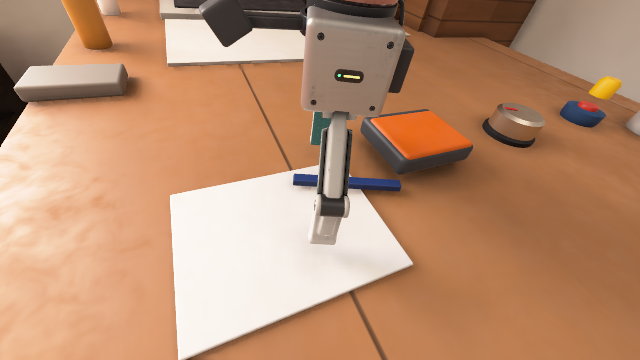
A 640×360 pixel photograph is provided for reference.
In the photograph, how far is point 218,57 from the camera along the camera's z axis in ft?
1.866

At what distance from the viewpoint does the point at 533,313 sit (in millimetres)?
247

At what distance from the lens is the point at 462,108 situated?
0.549 m

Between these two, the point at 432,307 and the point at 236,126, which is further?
the point at 236,126

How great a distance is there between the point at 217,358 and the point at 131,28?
80.0 cm

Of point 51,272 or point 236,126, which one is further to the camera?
point 236,126

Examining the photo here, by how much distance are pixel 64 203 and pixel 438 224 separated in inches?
16.38

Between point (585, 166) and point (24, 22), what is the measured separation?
2.581 metres

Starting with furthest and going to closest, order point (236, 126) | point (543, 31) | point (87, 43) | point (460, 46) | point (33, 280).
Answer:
point (543, 31), point (460, 46), point (87, 43), point (236, 126), point (33, 280)

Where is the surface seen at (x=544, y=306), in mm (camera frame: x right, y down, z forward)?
(221, 124, 253)

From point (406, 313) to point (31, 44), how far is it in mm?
2466

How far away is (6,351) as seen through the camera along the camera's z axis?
18.2 centimetres

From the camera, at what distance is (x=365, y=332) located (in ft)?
0.715

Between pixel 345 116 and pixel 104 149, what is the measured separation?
33.3cm

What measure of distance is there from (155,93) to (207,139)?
0.169 meters

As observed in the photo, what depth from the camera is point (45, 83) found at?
384mm

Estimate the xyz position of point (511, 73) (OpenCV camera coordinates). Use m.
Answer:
(0.561, -0.312, 0.754)

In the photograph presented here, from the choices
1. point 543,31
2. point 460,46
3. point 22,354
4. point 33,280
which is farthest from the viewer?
point 543,31

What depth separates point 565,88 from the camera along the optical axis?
716mm

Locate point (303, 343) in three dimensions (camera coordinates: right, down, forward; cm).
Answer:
(-1.3, 13.1, 20.7)

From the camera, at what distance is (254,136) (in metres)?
0.393

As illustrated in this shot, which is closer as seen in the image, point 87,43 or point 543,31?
point 87,43

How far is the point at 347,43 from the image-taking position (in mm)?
153
